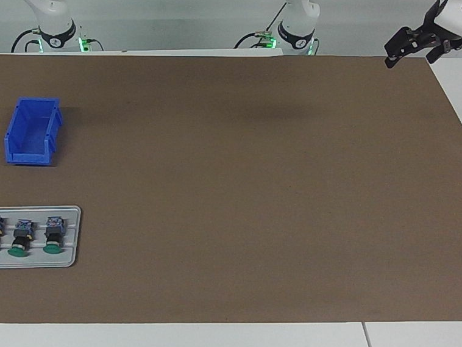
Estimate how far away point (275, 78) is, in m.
1.19
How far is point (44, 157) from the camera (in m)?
0.97
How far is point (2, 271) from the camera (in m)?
0.84
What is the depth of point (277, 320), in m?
0.79
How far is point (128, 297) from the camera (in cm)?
80.8
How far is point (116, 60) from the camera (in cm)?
122.6
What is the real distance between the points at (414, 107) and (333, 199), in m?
0.45
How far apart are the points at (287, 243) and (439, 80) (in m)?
0.79
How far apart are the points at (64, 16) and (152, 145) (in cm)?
54.2
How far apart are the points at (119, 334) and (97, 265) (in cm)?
15.0
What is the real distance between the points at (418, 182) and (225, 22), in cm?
122.2
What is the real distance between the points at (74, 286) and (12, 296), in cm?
13.0
